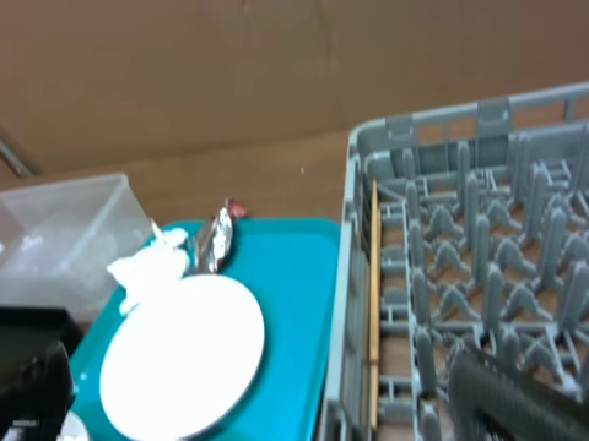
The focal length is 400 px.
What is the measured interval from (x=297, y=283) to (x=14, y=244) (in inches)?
21.52

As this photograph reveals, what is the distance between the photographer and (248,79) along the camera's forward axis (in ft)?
2.073

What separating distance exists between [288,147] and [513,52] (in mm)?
335

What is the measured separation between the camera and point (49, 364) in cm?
8.2

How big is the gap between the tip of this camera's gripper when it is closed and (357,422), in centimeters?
22.5

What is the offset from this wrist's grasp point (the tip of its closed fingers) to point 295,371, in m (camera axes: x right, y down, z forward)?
(0.009, 0.108, 0.282)

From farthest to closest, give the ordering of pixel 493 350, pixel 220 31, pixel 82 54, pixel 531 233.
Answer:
pixel 82 54 → pixel 220 31 → pixel 531 233 → pixel 493 350

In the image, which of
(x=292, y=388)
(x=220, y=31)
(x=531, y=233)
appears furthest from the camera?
(x=220, y=31)

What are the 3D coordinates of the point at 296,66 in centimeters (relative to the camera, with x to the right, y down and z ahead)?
(0.1, -23.2, 60.2)

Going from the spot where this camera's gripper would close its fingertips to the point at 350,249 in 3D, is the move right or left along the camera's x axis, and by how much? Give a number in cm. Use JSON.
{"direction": "right", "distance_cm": 5.4}

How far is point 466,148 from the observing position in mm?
448

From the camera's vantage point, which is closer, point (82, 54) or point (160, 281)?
point (160, 281)

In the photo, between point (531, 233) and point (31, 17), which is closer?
point (531, 233)

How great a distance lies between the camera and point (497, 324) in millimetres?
330

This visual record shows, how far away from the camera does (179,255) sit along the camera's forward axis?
501mm

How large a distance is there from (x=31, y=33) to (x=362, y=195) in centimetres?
64.4

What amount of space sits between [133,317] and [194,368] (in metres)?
0.108

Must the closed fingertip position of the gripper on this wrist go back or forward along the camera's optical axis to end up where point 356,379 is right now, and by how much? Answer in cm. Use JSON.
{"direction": "forward", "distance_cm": 20.4}

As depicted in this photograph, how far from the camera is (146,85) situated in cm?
67.7

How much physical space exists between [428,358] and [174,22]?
1.855 ft

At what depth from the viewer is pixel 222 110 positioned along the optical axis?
68.4cm

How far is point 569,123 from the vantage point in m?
0.424

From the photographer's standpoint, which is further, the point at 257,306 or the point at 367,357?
the point at 257,306

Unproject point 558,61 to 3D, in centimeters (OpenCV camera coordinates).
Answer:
(33.5, -20.2, 53.5)

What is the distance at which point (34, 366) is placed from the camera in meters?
0.077

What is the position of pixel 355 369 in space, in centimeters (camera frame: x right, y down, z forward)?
(4.4, 11.0, 29.8)

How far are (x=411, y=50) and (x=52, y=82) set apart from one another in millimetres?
642
